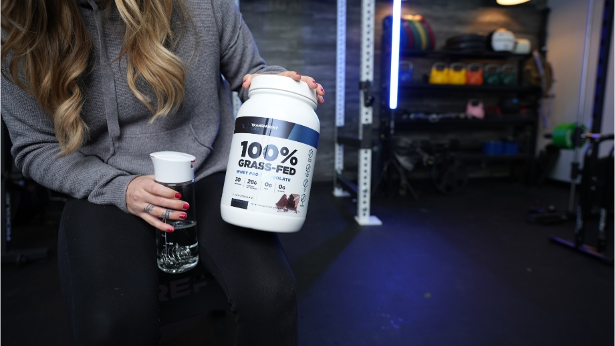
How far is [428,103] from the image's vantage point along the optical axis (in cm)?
385

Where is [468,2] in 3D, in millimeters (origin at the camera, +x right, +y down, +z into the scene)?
(1821, -1923, 3803)

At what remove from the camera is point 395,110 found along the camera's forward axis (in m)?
3.33

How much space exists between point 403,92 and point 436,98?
441mm

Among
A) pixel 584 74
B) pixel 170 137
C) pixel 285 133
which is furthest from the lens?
pixel 584 74

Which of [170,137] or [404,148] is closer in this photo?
[170,137]

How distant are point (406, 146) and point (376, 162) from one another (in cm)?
44

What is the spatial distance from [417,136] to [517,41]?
4.71ft

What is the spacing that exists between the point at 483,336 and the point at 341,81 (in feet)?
7.41

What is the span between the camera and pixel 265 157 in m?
0.54

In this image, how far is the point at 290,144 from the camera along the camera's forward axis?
1.78ft

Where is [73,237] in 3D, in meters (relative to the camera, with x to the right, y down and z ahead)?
(-0.41, 0.11, 0.59)

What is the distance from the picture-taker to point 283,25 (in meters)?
3.51

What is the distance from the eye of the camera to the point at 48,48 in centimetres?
60

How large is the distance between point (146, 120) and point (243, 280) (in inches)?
15.7

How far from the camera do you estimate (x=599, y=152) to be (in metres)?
3.27

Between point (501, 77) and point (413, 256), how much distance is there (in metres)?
2.87

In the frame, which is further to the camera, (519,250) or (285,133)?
(519,250)

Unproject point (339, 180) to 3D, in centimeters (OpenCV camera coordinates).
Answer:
(29, 7, 305)

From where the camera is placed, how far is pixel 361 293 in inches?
52.2

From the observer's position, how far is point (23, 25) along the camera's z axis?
22.6 inches

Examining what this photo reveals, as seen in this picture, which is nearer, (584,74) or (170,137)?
(170,137)

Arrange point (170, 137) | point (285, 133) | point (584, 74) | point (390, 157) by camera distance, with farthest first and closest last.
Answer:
point (390, 157), point (584, 74), point (170, 137), point (285, 133)
